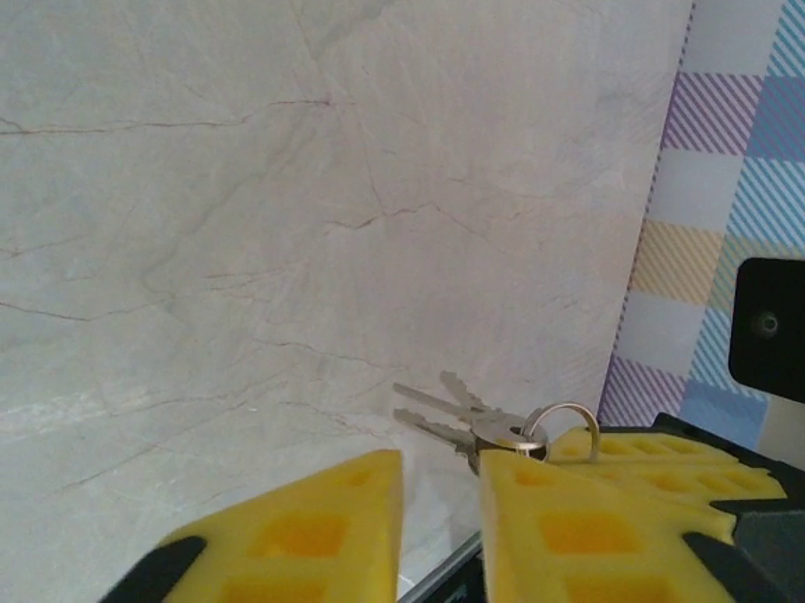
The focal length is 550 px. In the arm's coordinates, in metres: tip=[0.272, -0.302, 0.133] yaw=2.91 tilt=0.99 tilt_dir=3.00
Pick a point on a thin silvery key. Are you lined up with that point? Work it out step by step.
Thin silvery key: at (493, 428)
Spot straight below the gripper: (100, 317)
Offset right in the picture ≈ 0.026 m
Offset up in the picture ≈ -0.008 m
Picture right, in the arm's axes = (cos(yaw), sin(yaw)) = (cos(2.91), sin(2.91)) = (-0.973, 0.230)
Picture up, in the arm's axes = (-sin(yaw), cos(yaw)) = (-0.230, -0.973)
Move = offset right × picture right + offset up × picture up = 0.026 × (-0.973, 0.230) + (-0.008) × (-0.230, -0.973) = (-0.023, 0.014) m
Target = tip + move = (0.272, -0.302) + (-0.023, 0.014) = (0.249, -0.288) m
Length of the move = √((-0.023)² + 0.014²) = 0.027 m
Lined up (within 0.02 m)? 0.027 ≥ 0.02, so no
